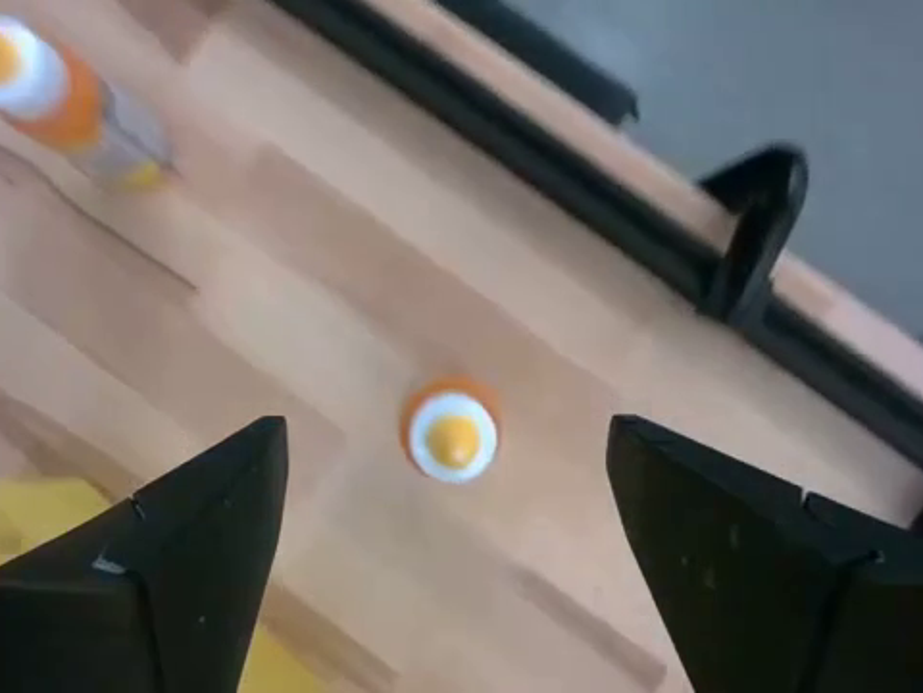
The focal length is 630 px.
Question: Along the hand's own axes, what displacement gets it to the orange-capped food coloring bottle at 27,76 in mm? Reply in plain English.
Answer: The move that takes the tool tip to the orange-capped food coloring bottle at 27,76, in its own frame, is 130 millimeters to the left, 65 millimeters up and 118 millimeters forward.

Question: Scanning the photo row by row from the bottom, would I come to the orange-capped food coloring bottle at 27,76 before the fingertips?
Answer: No.

